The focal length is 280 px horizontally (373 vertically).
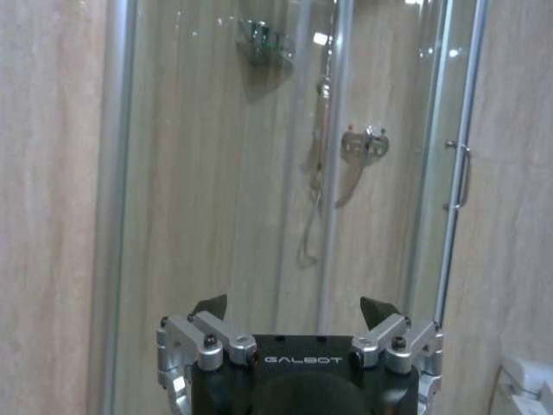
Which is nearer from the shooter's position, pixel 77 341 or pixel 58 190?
pixel 58 190

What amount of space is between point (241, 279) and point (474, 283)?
41.73 inches

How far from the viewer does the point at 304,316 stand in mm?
1367

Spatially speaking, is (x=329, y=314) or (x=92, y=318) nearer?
(x=92, y=318)

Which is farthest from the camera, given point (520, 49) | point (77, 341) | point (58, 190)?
point (520, 49)

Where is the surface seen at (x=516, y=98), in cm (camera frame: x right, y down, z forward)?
(98.7, -35.0, 118.0)

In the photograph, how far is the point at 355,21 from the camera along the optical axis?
1285mm

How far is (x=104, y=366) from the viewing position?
623 mm

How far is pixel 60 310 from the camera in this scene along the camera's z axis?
52.4cm

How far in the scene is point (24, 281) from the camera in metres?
0.467

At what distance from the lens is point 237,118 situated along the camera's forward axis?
1272 mm

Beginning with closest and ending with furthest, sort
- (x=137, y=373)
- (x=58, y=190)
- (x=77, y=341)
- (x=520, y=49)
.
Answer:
(x=58, y=190)
(x=77, y=341)
(x=137, y=373)
(x=520, y=49)

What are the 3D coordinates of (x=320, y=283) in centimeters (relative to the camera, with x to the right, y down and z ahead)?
(19.1, 25.7, 134.8)

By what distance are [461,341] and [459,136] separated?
0.772 meters

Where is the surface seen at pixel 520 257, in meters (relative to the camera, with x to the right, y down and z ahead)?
(1.025, 0.148, 1.202)

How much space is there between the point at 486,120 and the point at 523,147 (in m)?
0.167

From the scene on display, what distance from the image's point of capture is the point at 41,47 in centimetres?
45.8

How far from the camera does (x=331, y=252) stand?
133.4cm

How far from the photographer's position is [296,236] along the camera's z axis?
4.466 ft

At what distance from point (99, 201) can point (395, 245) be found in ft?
3.743

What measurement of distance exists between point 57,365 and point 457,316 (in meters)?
1.411

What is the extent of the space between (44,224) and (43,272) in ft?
0.210
